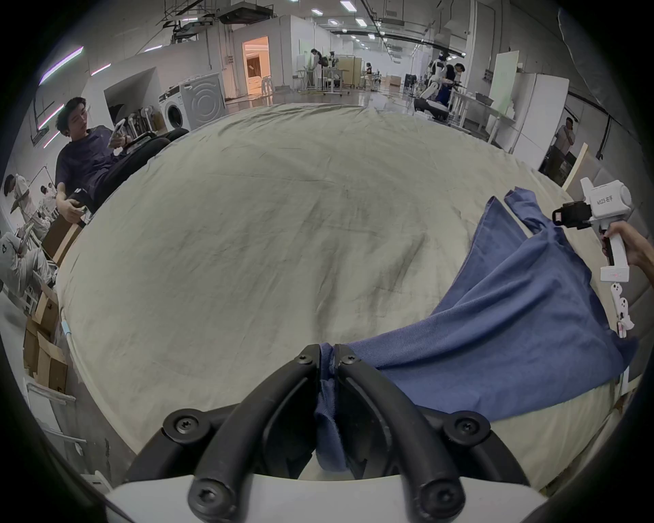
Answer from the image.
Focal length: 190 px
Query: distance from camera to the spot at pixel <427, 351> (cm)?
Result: 12 cm, roughly.
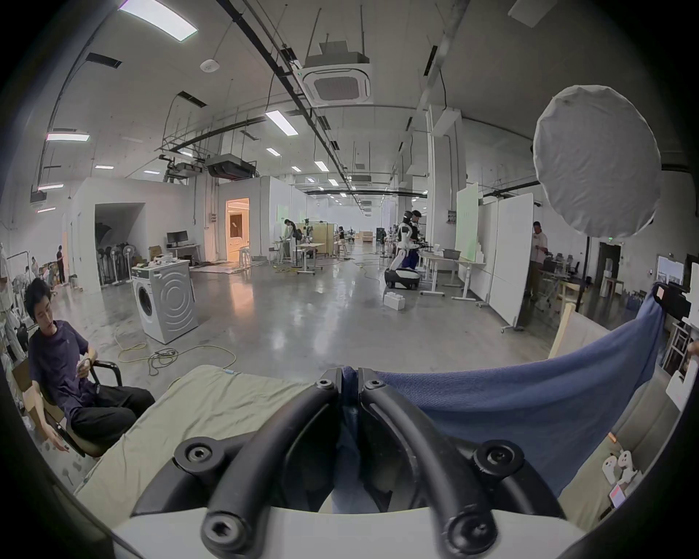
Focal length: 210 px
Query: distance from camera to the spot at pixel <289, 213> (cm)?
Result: 733 cm, roughly.
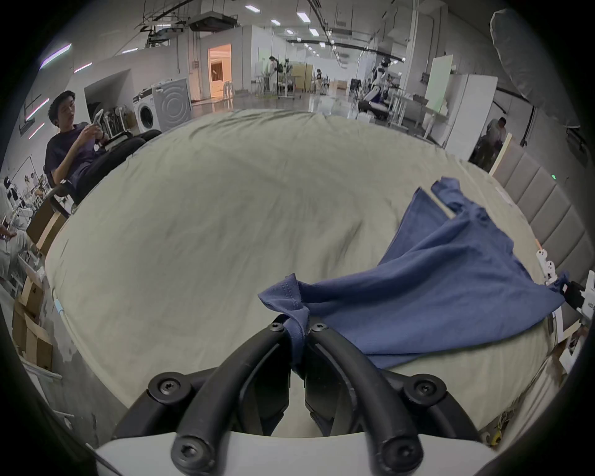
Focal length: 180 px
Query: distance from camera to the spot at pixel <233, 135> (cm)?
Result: 49 cm, roughly.
